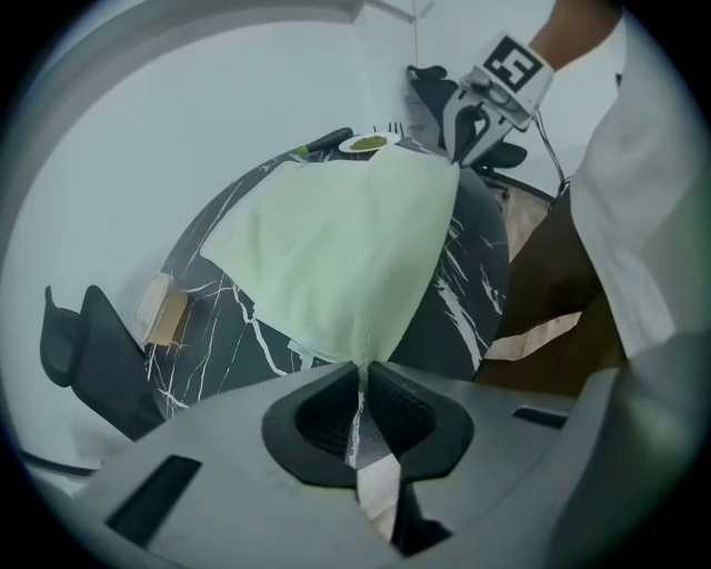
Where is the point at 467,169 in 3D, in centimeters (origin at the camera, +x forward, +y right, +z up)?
(23.1, 19.2, 20.0)

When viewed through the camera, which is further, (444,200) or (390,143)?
(390,143)

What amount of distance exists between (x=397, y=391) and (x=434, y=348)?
61 mm

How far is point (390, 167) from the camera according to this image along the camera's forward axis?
24.2 centimetres

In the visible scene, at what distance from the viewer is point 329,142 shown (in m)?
0.372

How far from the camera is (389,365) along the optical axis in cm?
10.0

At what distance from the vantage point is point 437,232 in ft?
0.548

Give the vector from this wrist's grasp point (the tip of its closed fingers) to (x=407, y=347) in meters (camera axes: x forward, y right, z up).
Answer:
(0.017, 0.032, 0.001)

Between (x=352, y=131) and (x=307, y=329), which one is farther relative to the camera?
(x=352, y=131)

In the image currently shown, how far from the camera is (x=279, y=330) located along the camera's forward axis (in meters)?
0.154

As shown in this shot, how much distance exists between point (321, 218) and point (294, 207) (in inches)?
2.74

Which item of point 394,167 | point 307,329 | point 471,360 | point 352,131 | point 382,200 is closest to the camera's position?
point 471,360

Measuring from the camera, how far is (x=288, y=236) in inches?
8.34

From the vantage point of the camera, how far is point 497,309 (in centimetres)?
12.3

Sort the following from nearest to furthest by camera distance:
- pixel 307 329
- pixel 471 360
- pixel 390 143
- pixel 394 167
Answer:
pixel 471 360
pixel 307 329
pixel 394 167
pixel 390 143

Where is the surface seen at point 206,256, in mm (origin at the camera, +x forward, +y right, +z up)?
(254, -291, 51)

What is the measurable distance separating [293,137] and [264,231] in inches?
29.21

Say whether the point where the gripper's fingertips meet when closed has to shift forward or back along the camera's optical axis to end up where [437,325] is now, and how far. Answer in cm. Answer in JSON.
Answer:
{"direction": "forward", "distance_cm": 2.0}

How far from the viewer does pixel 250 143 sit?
0.501 m

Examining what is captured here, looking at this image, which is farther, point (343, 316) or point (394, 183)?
point (394, 183)

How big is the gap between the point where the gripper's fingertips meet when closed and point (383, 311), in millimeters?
43

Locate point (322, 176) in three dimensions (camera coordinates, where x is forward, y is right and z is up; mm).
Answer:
(279, -66, 199)

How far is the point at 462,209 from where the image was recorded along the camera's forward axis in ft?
0.610

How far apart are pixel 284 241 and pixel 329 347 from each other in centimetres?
15.0

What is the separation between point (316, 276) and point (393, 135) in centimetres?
43.3

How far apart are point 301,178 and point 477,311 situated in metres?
0.359

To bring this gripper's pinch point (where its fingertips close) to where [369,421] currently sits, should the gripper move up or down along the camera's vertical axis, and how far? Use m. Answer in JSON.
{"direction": "down", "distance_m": 0.051}
